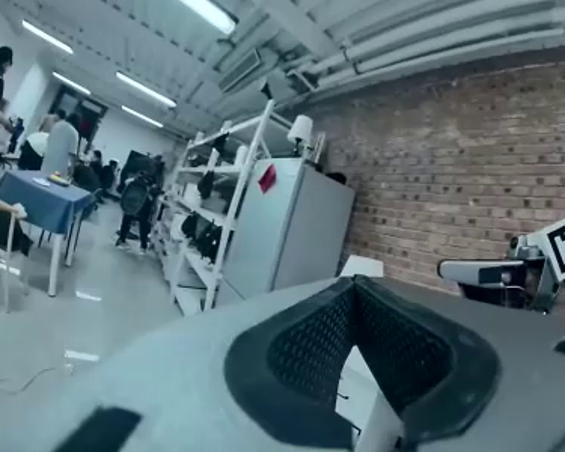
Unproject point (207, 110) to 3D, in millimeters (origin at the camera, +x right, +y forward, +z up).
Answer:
(-1772, 4662, 2425)

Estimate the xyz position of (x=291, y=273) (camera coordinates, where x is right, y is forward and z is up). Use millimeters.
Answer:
(46, 1324, -267)

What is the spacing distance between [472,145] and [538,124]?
40.2cm

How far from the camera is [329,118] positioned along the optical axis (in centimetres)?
201.8

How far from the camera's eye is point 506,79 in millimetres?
733

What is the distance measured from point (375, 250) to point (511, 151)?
101.1 centimetres

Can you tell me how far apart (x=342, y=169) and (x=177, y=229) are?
1903 mm

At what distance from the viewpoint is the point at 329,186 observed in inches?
53.72

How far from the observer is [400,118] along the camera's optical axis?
1.37m

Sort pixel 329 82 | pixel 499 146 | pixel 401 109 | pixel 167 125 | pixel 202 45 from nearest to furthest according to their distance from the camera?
pixel 499 146 → pixel 401 109 → pixel 329 82 → pixel 202 45 → pixel 167 125

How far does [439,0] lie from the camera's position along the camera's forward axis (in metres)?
0.82

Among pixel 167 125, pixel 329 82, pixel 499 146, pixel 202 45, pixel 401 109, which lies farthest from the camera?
pixel 167 125

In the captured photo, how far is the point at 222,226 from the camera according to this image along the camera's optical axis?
1.67m

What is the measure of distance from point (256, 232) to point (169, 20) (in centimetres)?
277.8

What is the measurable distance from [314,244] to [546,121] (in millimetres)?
1514

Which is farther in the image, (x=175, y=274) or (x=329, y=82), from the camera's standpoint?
(x=175, y=274)

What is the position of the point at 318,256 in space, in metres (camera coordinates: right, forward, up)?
(0.216, 1.423, -0.194)

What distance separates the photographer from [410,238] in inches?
47.98

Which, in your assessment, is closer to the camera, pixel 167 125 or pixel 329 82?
pixel 329 82

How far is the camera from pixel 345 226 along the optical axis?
1533 mm

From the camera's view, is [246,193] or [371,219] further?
[246,193]

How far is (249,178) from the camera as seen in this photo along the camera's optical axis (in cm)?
168.1

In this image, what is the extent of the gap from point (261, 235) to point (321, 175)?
497 mm
